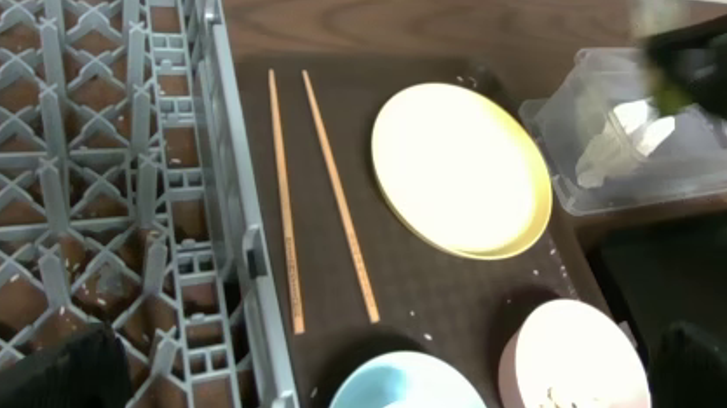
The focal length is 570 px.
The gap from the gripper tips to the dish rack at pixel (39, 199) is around 0.366 m.
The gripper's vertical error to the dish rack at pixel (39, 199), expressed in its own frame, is 0.122 m down.
